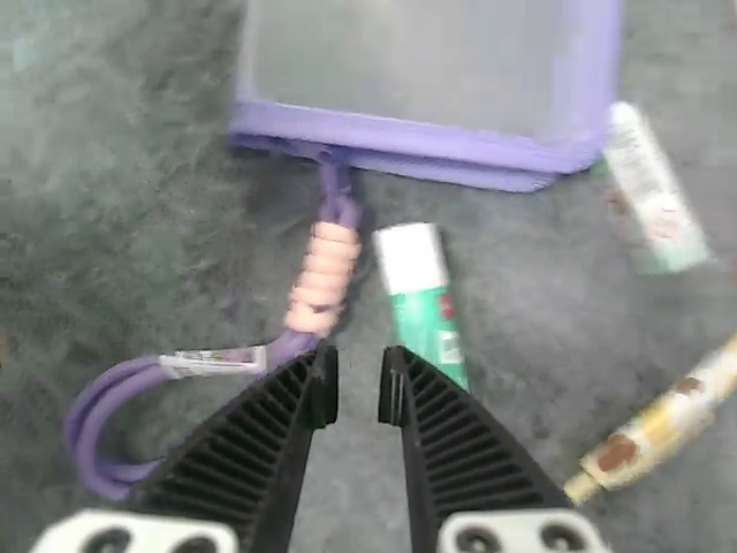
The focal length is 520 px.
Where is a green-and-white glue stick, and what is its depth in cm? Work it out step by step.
Pixel: (420, 302)
Edge pixels: (394, 315), (453, 303)
Size in the image = sqrt((453 - 394)^2 + (315 - 303)^2) = 60 px
True size ≈ 2.0 cm
Depth = focal length * true size / size in the image = 520 * 2.0 / 60 = 17.3 cm
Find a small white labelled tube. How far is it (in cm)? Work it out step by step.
Pixel: (652, 197)
Edge pixels: (610, 127), (679, 272)
Size in the image = sqrt((679 - 610)^2 + (272 - 127)^2) = 161 px
True size ≈ 5.4 cm
Depth = focal length * true size / size in the image = 520 * 5.4 / 161 = 17.4 cm
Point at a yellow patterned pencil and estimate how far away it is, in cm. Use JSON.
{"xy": [663, 425], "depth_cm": 17.9}
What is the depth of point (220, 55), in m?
0.18
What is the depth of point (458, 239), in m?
0.19
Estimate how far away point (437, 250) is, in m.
0.17
